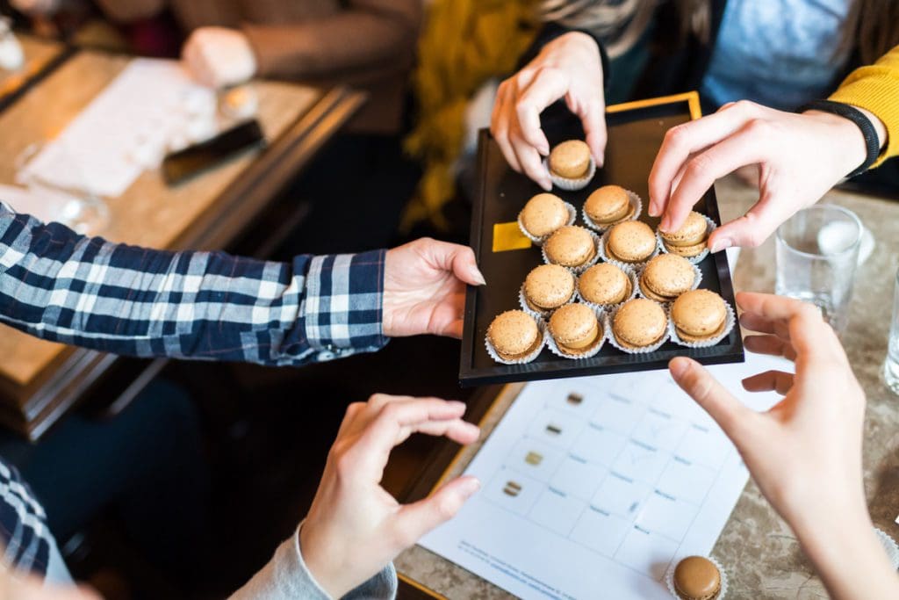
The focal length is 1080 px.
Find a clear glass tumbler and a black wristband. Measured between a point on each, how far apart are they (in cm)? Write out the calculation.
Clear glass tumbler: pixel (820, 259), depth ≈ 75.7 cm
Black wristband: pixel (859, 122), depth ≈ 76.3 cm
Offset in the image plane ≈ 10.1 cm
Depth offset = 76.3 - 75.7 = 0.6 cm
Distance = sqrt(offset in the image plane^2 + depth offset^2) = sqrt(10.1^2 + 0.6^2) = 10.1 cm
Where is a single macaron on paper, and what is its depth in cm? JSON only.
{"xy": [667, 278], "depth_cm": 74.8}
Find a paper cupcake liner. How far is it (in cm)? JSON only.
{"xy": [710, 340], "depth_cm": 71.0}
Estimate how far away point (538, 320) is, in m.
0.771
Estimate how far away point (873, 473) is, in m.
0.710
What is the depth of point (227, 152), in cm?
108.9
